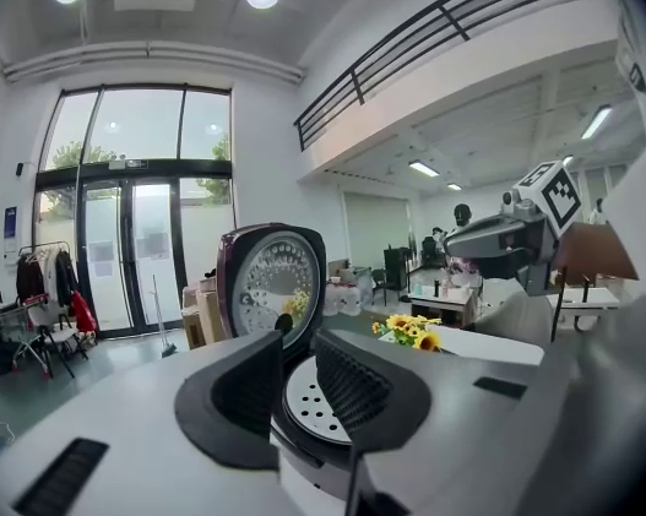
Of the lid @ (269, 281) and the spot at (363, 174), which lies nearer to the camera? the lid @ (269, 281)
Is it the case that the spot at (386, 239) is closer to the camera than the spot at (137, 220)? no
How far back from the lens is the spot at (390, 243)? about 537 centimeters
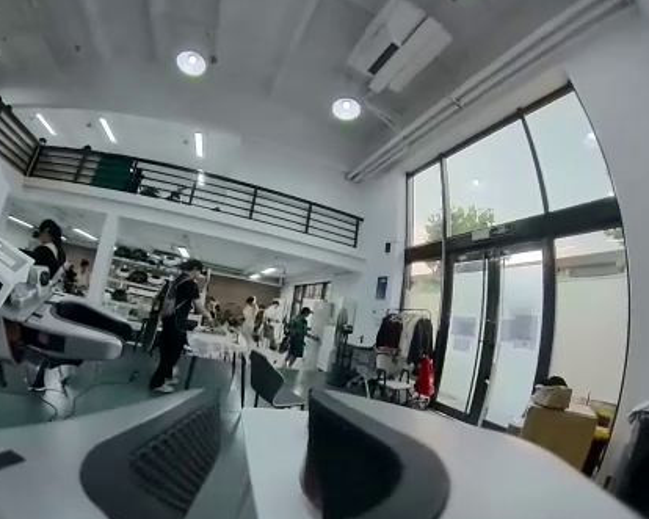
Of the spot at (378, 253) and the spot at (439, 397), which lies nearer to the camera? the spot at (439, 397)
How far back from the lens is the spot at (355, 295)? about 560 centimeters
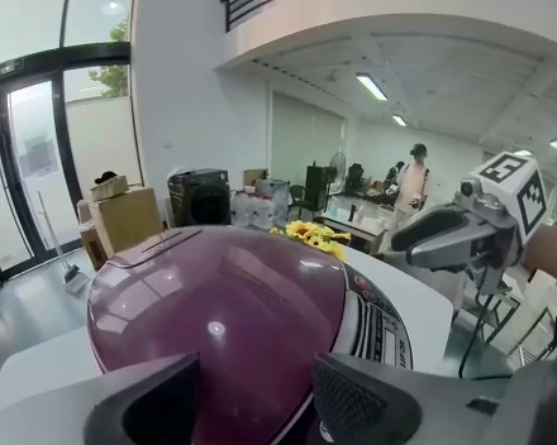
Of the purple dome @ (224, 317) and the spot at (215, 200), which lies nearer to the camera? the purple dome @ (224, 317)
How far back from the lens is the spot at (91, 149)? about 184 centimeters
